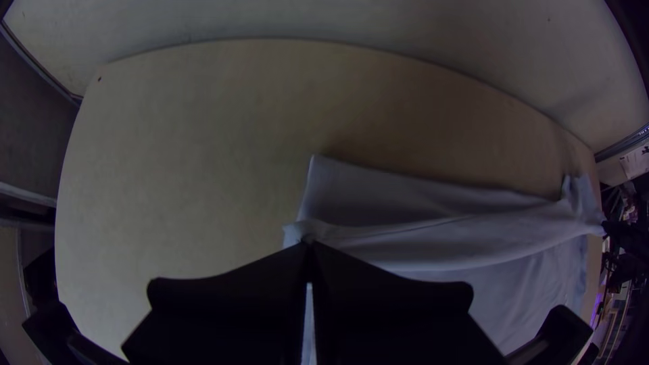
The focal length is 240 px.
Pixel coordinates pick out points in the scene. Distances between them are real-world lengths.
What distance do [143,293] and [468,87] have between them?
43.1cm

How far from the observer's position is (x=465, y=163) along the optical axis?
0.685ft

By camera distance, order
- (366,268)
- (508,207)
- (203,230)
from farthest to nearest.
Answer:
(508,207), (203,230), (366,268)

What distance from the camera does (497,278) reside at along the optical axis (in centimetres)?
16.8

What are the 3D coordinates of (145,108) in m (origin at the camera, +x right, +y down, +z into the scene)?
(-0.172, -0.081, 0.191)

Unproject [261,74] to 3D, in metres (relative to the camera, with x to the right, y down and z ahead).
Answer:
(-0.048, -0.110, 0.208)

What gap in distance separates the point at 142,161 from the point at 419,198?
0.25m

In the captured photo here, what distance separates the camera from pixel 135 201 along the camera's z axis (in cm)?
17.1

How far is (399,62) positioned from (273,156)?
0.18 m

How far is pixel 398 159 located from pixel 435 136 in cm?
5.6

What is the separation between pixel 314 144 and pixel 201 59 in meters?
0.16

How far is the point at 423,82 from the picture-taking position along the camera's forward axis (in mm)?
227

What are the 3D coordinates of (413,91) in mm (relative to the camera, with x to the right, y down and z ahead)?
(112, -102, 221)

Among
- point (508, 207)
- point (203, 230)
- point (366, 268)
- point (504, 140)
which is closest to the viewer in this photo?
point (366, 268)

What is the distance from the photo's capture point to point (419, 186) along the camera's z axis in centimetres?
18.6

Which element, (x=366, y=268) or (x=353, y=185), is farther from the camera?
(x=353, y=185)

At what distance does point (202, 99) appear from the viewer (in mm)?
198

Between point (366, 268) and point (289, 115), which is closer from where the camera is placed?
point (366, 268)

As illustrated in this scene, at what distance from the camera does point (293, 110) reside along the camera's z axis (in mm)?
202

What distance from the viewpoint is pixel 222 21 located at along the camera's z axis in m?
0.20

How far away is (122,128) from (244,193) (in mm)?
162

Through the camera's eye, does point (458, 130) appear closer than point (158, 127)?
No

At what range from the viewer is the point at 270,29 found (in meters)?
0.22
